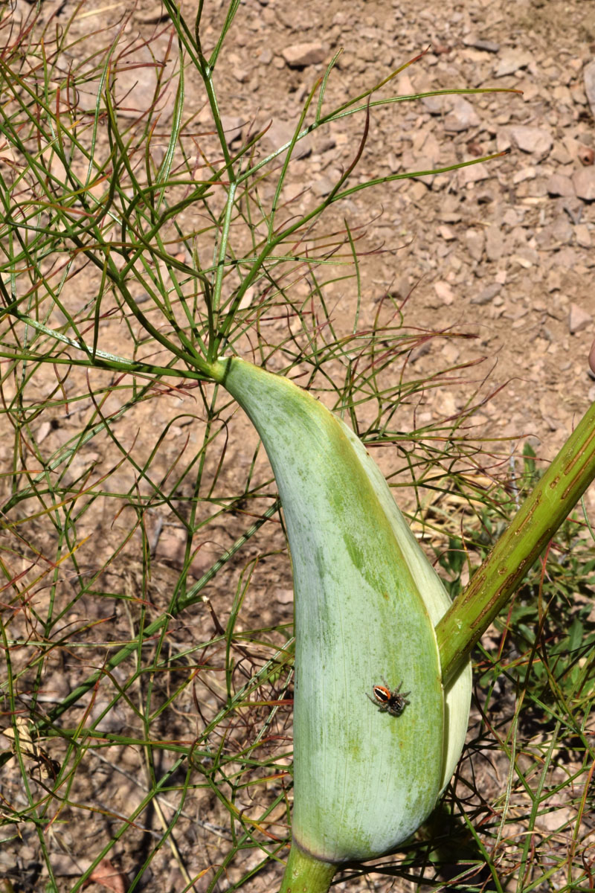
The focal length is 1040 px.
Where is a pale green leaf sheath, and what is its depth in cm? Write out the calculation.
Position in the image: (355, 634)
Endpoints: (298, 388), (390, 848)
Span in pixels = sqrt((390 - 298)^2 + (848 - 388)^2) = 469 px
Actual span: about 12.2 cm
Distance from the camera = focal length * actual span / span in pixels = 1040 * 12.2 / 469 = 27.1 cm
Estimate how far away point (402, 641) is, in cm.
27.0
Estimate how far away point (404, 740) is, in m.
0.269
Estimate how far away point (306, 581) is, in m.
0.273
